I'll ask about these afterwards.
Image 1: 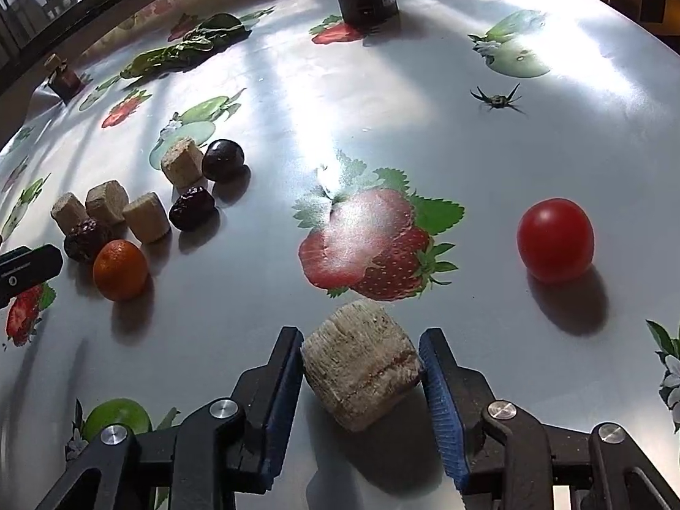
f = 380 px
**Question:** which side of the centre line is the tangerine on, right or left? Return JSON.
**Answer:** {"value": "left"}

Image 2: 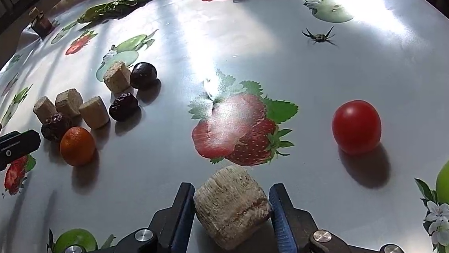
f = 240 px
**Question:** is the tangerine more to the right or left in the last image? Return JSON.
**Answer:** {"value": "left"}

